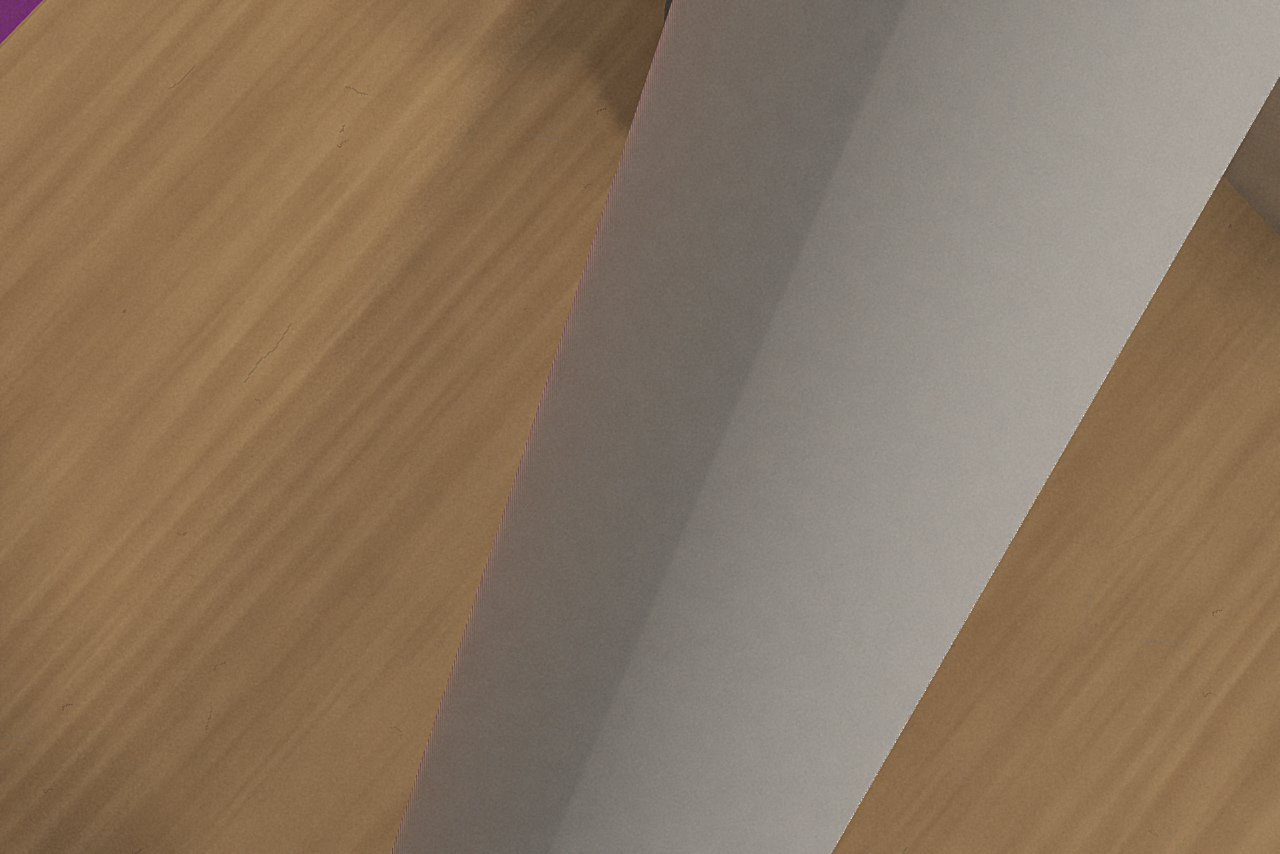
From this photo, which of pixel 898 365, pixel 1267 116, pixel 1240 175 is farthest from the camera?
pixel 1240 175

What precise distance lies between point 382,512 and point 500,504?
0.105 ft

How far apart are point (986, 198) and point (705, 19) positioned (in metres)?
0.034

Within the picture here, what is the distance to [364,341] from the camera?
0.503m

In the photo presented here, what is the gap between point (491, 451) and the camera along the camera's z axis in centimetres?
49.8

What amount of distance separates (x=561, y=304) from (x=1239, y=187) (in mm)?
192

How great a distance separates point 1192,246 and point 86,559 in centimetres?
31.6

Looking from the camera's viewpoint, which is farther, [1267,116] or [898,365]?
[1267,116]

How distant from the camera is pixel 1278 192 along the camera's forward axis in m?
0.495

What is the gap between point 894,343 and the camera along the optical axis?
0.179 meters

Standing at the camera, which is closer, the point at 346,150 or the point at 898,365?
the point at 898,365

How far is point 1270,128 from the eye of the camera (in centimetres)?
47.5

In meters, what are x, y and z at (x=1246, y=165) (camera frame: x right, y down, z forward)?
(0.166, -0.071, 0.499)

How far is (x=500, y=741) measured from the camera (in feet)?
0.771

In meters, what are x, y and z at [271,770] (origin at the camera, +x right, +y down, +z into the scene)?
(-0.097, 0.091, 0.482)

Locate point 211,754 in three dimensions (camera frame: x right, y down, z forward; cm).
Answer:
(-11.3, 8.7, 48.3)

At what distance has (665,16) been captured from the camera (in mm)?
487

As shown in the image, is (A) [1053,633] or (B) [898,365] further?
(A) [1053,633]

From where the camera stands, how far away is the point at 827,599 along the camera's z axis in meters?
0.202

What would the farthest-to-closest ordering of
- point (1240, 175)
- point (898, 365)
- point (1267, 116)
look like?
1. point (1240, 175)
2. point (1267, 116)
3. point (898, 365)

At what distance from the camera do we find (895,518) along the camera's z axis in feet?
0.640

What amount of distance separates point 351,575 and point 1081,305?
0.338 m
